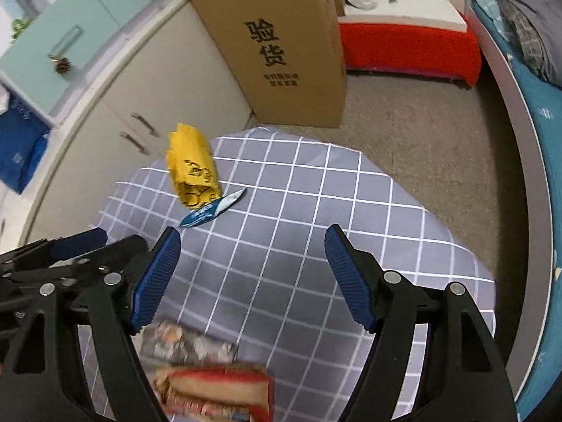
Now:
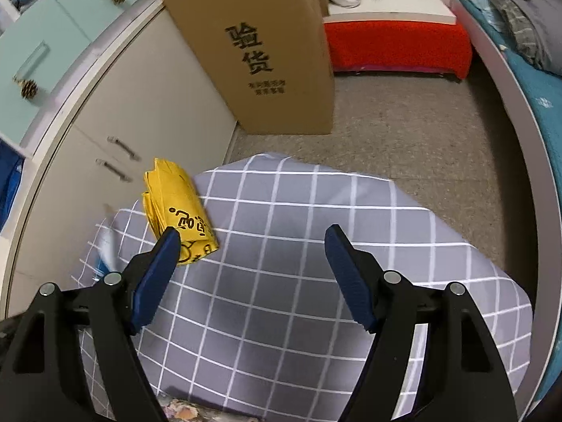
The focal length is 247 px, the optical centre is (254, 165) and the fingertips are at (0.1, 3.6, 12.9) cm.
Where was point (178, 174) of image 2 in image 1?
[196, 137]
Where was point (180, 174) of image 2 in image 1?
[197, 136]
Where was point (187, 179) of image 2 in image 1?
[203, 141]
